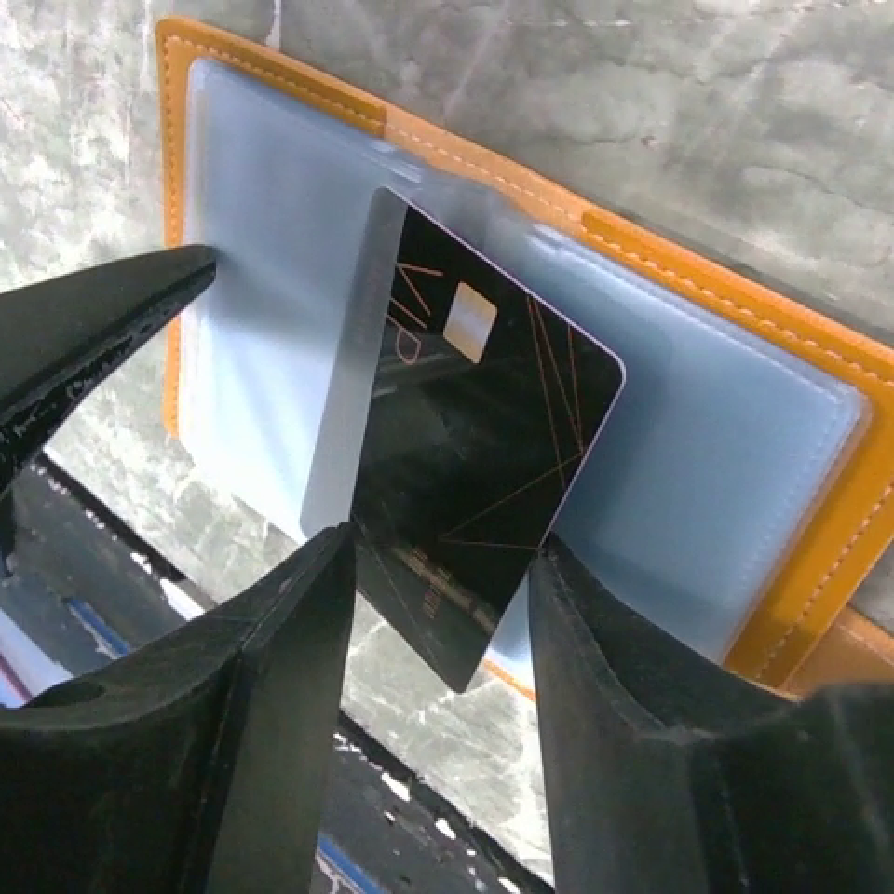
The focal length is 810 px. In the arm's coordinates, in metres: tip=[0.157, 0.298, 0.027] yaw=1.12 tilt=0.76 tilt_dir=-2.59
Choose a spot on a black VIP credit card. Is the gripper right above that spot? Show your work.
Black VIP credit card: at (485, 410)
Spot straight below the gripper: (446, 538)
Gap right in the picture ≈ 0.008 m
Gap up in the picture ≈ 0.028 m
Picture right, in the arm's axes = (cos(yaw), sin(yaw)) = (cos(1.12), sin(1.12)) = (0.436, 0.900)
Picture up, in the arm's axes = (-sin(yaw), cos(yaw)) = (-0.900, 0.436)
Move = gap right × picture right + gap up × picture up = 0.008 × (0.436, 0.900) + 0.028 × (-0.900, 0.436) = (-0.022, 0.019) m
Target = tip + move = (0.157, 0.298) + (-0.022, 0.019) = (0.135, 0.317) m
Length of the move = √((-0.022)² + 0.019²) = 0.029 m
Lined up (within 0.02 m)? 0.029 ≥ 0.02, so no
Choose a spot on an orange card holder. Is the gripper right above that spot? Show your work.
Orange card holder: at (885, 475)
Spot straight below the gripper: (446, 538)
Gap right in the picture ≈ 0.067 m
Gap up in the picture ≈ 0.032 m
Picture right, in the arm's axes = (cos(yaw), sin(yaw)) = (cos(1.12), sin(1.12)) = (0.436, 0.900)
Picture up, in the arm's axes = (-sin(yaw), cos(yaw)) = (-0.900, 0.436)
Move = gap right × picture right + gap up × picture up = 0.067 × (0.436, 0.900) + 0.032 × (-0.900, 0.436) = (0.000, 0.074) m
Target = tip + move = (0.157, 0.298) + (0.000, 0.074) = (0.157, 0.372) m
Length of the move = √(0.000² + 0.074²) = 0.074 m
Lined up (within 0.02 m)? 0.074 ≥ 0.02, so no
